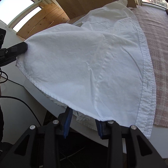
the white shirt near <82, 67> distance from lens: 15.6 cm
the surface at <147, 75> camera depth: 13.5 cm
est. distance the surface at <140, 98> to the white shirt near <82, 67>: 13.2 cm
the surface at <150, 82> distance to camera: 12.7 cm
